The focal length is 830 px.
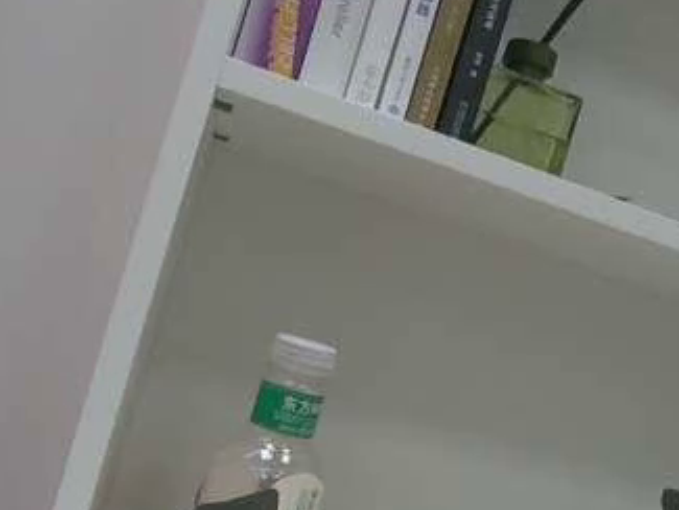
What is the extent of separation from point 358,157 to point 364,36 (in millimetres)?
77

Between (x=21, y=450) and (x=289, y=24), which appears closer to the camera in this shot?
(x=289, y=24)

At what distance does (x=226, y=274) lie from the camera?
70.9 centimetres

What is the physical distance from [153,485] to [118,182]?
254mm

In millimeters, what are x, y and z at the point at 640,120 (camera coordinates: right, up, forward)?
(286, 128, 769)

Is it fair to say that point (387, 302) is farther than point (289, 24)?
Yes

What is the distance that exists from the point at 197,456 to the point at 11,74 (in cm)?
34.4

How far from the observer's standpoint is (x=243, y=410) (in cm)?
71.1

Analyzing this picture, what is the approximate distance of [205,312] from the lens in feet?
2.321

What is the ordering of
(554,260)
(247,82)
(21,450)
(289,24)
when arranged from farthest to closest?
1. (554,260)
2. (21,450)
3. (289,24)
4. (247,82)

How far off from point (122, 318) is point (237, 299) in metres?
0.251

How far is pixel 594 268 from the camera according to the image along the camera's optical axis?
2.386 feet

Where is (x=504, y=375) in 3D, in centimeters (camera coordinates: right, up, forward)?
(15.2, -11.1, 74.7)

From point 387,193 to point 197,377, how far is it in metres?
0.223

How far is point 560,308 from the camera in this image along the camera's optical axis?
75.4 centimetres

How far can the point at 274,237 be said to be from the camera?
0.715m

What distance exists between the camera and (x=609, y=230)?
20.79 inches

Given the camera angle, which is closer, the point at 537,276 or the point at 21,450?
the point at 21,450

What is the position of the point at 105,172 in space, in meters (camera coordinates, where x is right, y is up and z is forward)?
(-0.190, 0.066, 0.708)

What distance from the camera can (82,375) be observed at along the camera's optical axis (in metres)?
0.703

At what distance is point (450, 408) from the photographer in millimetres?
739

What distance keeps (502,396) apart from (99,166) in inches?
15.84

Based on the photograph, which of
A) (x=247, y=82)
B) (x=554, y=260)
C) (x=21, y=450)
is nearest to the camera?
(x=247, y=82)
